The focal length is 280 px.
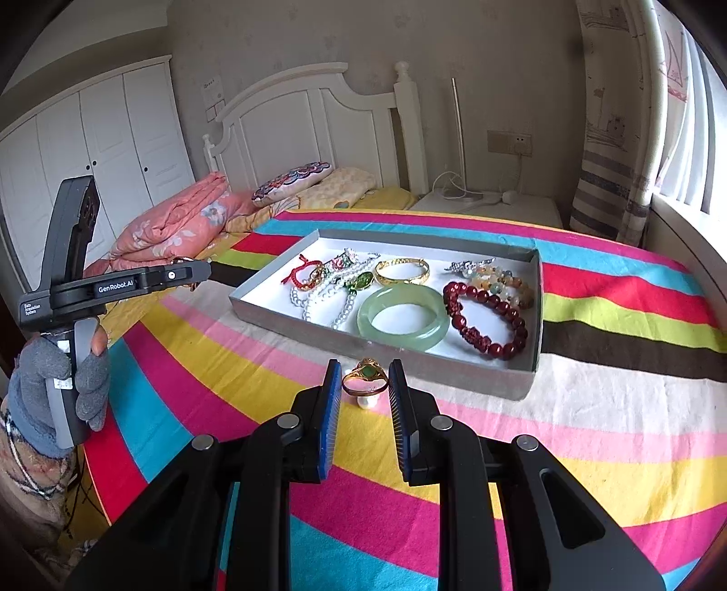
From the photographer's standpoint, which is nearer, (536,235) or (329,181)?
(536,235)

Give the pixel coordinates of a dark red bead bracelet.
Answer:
[486,318]

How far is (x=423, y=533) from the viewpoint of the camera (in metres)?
0.109

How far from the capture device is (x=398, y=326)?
0.800 ft

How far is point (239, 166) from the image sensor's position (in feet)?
5.057

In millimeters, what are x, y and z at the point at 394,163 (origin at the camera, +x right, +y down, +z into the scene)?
(123, -590, 1102)

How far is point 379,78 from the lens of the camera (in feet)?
2.964

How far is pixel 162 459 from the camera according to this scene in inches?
6.19

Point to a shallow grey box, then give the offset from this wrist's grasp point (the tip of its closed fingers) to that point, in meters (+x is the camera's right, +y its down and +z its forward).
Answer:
(377,348), offset (0.007, -0.003, 0.066)

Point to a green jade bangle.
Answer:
(403, 316)

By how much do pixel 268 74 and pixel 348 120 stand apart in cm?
63.1

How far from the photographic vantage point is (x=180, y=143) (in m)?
1.696

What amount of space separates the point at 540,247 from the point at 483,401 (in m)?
0.253

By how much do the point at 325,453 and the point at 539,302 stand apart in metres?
0.206

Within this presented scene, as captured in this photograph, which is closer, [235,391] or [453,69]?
[235,391]

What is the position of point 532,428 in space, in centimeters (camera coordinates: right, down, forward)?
(10.8, 8.3, 14.4)

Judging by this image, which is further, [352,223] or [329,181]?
[329,181]

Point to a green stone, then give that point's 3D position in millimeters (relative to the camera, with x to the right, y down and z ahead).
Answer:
(370,371), at (2, 34, 132)

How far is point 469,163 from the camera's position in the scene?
974mm

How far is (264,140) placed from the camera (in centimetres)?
132.9

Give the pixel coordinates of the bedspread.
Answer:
(591,432)

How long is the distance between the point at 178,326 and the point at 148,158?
7.300ft
